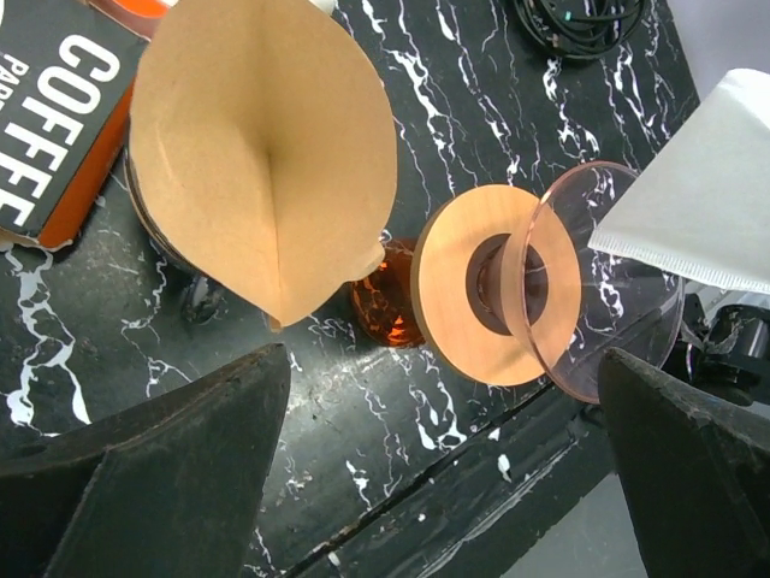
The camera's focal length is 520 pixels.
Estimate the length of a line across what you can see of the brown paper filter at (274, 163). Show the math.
True size ≈ 8.8 cm
Opposite edges: (134, 163), (395, 163)
Apparent size = 395 - 134 = 261 px
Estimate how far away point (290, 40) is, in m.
0.197
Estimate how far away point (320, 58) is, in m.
0.196
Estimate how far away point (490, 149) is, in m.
0.486
